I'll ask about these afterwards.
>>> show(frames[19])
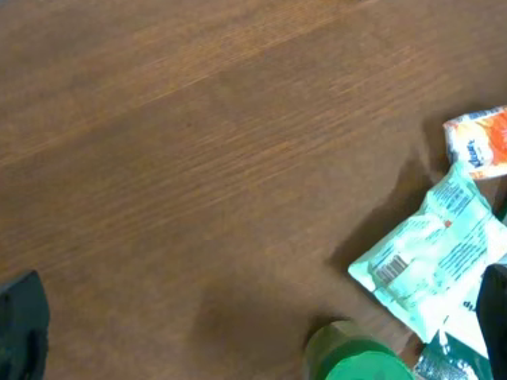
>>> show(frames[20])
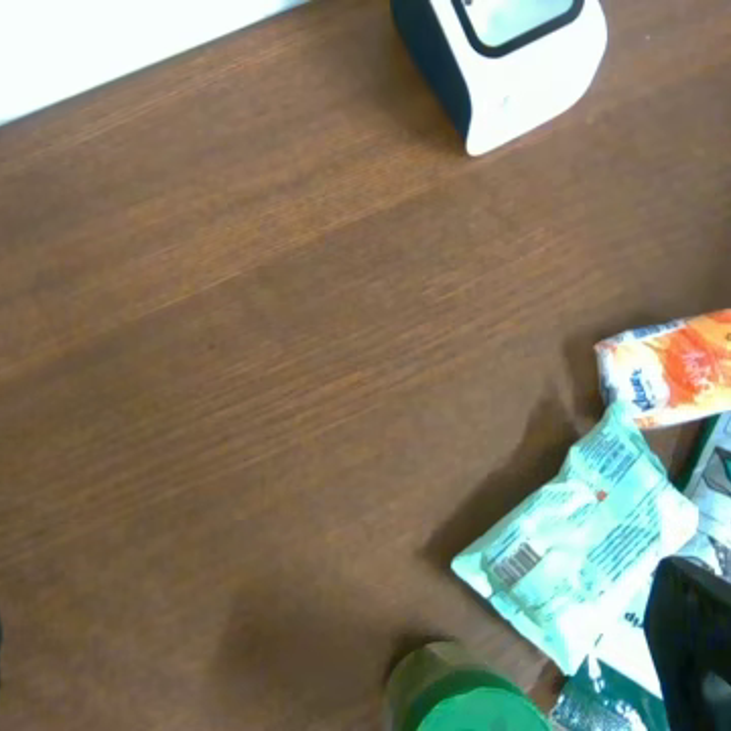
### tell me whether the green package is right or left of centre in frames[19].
right

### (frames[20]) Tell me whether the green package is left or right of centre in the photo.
right

